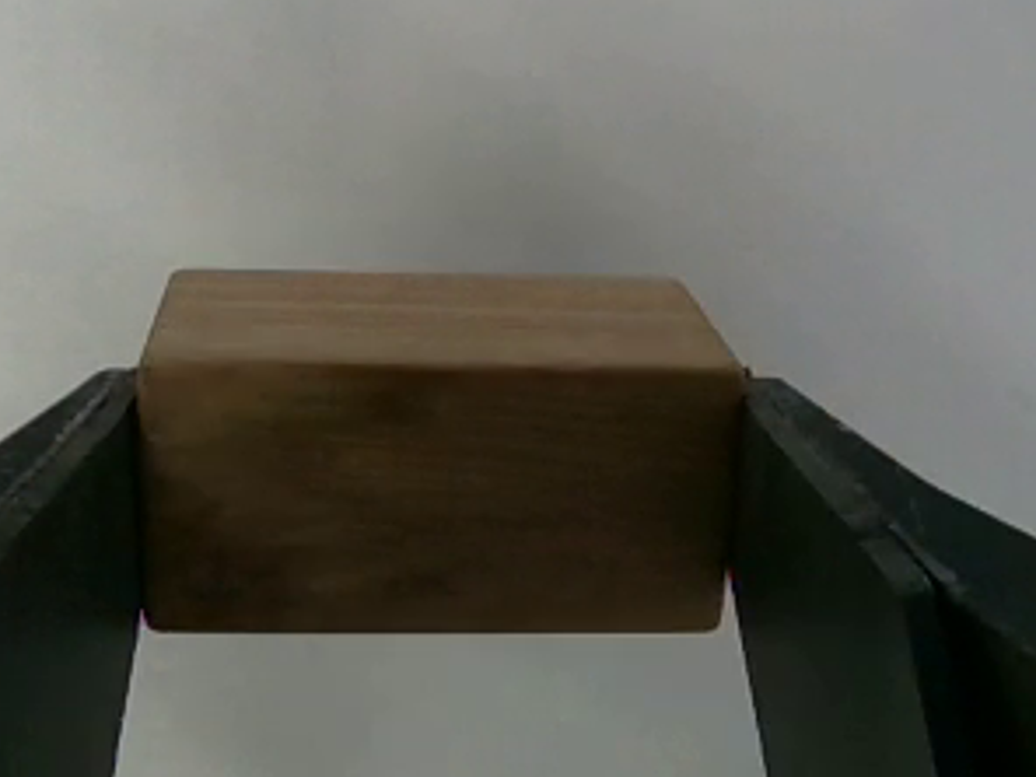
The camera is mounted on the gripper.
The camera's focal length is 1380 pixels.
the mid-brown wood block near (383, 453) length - 0.06m
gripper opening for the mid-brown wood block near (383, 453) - 0.04m
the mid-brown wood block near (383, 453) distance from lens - 0.13m
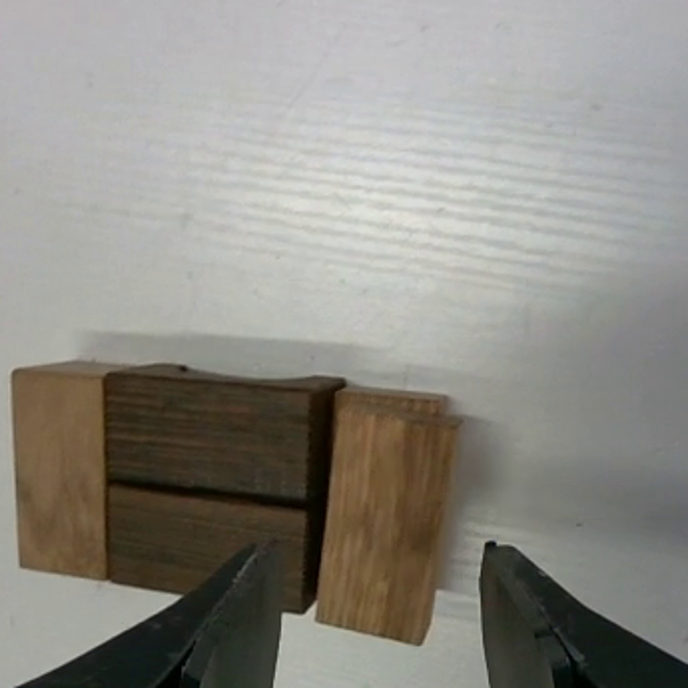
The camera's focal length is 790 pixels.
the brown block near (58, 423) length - 0.06m
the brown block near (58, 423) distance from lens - 0.22m
